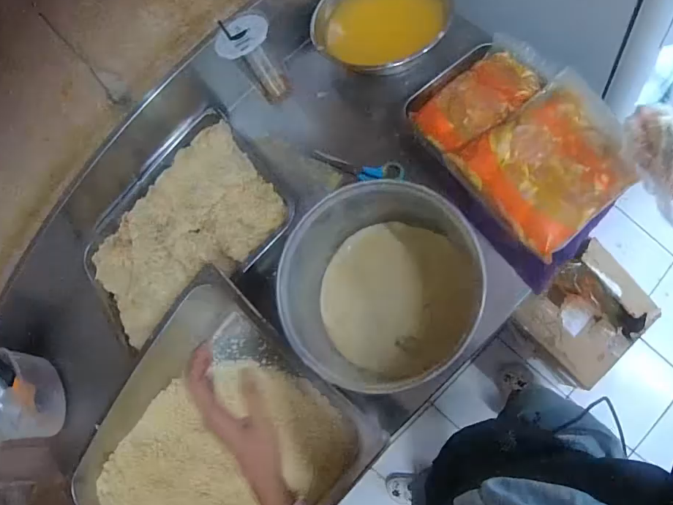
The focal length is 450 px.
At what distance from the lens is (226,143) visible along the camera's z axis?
27.29 inches

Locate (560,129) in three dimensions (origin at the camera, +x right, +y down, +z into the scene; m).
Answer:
(0.278, -0.155, 0.502)

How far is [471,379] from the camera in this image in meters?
1.280

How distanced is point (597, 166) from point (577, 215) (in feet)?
0.221

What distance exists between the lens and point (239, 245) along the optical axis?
24.62 inches

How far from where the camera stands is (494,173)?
524mm

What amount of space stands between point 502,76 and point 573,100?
0.119 metres

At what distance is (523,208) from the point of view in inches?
20.05

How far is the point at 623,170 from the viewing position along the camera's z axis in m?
0.466

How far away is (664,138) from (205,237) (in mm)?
631

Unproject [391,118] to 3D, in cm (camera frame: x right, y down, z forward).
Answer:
(8.8, -22.5, 73.2)

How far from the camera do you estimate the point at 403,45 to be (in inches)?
30.49

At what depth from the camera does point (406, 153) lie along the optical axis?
66.0 centimetres

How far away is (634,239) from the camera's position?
1.191 m

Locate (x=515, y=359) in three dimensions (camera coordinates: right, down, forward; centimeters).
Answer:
(50.9, 32.6, 122.9)
